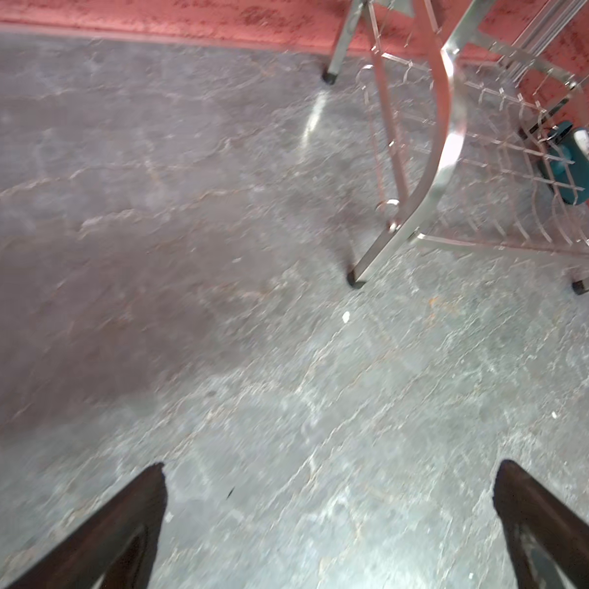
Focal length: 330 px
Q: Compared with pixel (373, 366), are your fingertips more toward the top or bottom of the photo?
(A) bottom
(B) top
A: A
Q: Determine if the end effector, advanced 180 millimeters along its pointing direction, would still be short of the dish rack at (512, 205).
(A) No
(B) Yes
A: B
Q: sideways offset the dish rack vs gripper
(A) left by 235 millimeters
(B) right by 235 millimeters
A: B
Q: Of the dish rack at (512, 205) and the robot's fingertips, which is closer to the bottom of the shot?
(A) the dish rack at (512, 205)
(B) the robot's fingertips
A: B
